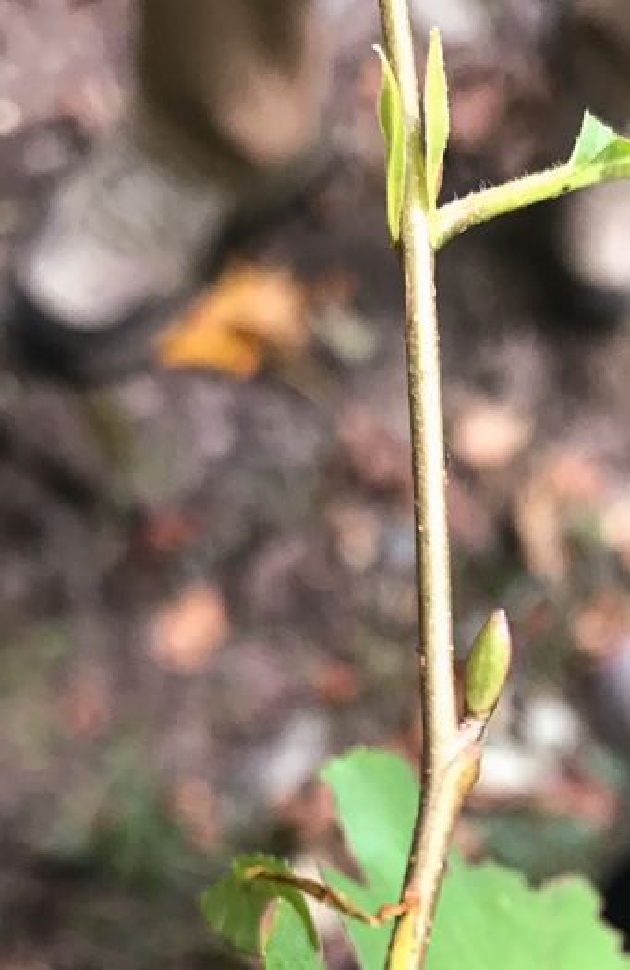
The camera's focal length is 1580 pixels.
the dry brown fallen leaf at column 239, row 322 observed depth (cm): 89.8
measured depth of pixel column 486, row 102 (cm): 99.9
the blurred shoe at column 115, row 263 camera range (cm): 92.1
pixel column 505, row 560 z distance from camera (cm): 82.8
